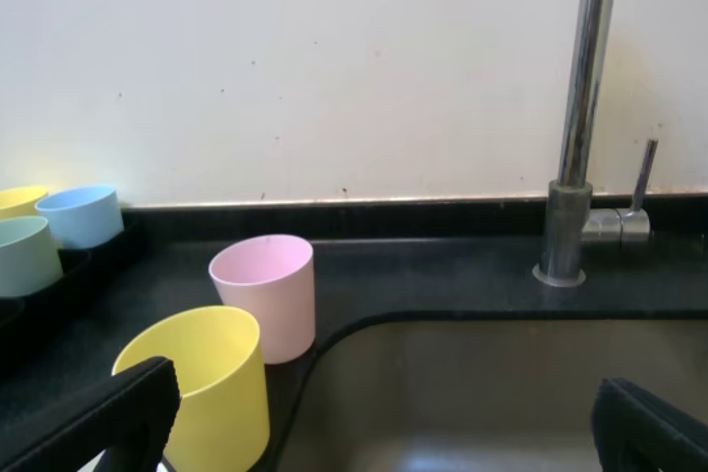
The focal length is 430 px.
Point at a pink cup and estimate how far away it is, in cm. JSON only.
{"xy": [262, 268], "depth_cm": 35.1}
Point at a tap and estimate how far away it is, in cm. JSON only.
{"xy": [577, 224], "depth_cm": 37.3}
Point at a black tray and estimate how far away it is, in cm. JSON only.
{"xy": [12, 323], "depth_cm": 34.0}
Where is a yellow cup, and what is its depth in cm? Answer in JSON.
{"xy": [205, 338], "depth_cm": 26.1}
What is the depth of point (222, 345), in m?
0.27
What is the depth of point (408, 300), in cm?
39.1
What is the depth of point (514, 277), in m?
0.41
